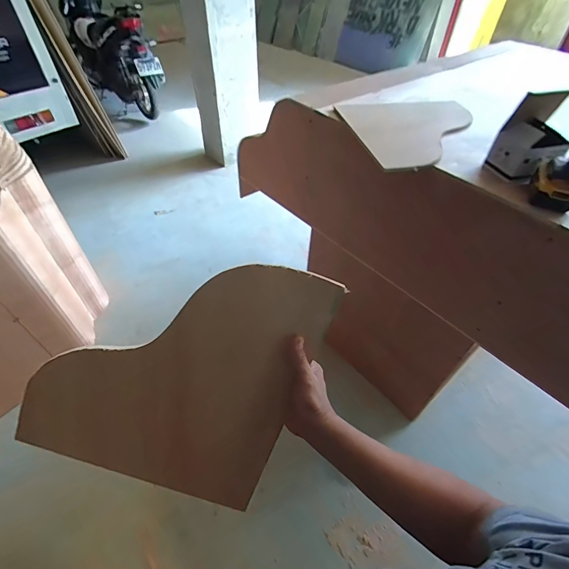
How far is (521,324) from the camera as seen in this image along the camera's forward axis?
825mm

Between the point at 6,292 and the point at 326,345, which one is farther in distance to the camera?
the point at 326,345

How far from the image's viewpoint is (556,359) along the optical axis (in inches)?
30.97

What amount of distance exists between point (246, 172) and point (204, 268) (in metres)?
0.952

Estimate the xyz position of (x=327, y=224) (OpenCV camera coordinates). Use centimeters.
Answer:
(15.3, -21.0, 120.9)

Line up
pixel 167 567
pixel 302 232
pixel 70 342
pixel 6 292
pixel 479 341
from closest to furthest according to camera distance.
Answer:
pixel 479 341
pixel 167 567
pixel 6 292
pixel 70 342
pixel 302 232

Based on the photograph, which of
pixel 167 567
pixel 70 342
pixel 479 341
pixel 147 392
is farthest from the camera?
pixel 70 342

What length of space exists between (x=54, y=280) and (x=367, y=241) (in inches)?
53.61

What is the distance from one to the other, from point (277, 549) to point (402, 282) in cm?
96.5

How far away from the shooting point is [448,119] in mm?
1065

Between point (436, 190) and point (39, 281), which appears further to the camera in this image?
point (39, 281)

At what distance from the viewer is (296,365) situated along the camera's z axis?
1.522ft

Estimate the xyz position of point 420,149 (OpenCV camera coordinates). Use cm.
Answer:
(34.8, -34.3, 88.0)

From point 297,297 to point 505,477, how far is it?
1762 mm

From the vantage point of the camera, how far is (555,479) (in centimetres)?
144.4

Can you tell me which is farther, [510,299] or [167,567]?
[167,567]

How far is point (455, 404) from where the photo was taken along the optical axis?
5.511 feet

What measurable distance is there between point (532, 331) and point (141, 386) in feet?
2.893

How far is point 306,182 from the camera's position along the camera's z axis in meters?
1.179

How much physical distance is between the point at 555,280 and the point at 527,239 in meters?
0.105

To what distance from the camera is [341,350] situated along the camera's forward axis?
1.658 meters

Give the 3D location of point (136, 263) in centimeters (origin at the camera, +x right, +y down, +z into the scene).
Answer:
(-96.8, -13.0, 225.1)

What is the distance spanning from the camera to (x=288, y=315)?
46.3 centimetres
